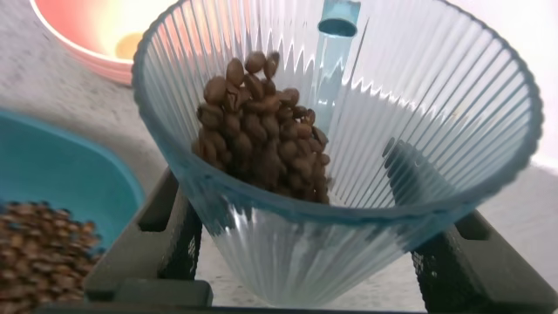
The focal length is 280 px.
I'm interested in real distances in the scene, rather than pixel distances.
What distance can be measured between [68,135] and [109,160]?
1.08 inches

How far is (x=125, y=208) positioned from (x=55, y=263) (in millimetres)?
77

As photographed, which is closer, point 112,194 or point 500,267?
point 500,267

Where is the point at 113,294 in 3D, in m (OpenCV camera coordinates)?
(-0.036, 0.030, 0.062)

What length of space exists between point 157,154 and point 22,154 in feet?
0.320

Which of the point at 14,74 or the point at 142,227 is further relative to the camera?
the point at 14,74

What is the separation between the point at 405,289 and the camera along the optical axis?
0.963 feet

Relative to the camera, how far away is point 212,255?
0.244 metres

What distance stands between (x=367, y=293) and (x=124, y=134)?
27.9 centimetres

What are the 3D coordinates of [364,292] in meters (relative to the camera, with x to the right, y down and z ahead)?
(0.086, 0.131, 0.278)

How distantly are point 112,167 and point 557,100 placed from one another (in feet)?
1.611

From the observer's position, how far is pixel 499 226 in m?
0.374

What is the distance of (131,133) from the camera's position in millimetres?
265

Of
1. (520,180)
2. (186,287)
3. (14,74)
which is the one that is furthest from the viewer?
(520,180)

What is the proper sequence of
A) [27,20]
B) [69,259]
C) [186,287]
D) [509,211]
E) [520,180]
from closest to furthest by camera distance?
[186,287] → [69,259] → [27,20] → [509,211] → [520,180]

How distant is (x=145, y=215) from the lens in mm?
81

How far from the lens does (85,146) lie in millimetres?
168

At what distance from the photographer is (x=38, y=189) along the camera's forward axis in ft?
0.677

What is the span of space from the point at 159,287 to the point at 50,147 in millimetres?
165

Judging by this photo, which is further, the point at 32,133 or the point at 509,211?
the point at 509,211

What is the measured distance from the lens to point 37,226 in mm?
204

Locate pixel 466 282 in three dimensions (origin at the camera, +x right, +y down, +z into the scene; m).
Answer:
(0.048, 0.031, 0.071)

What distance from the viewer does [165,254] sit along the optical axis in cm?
7.2
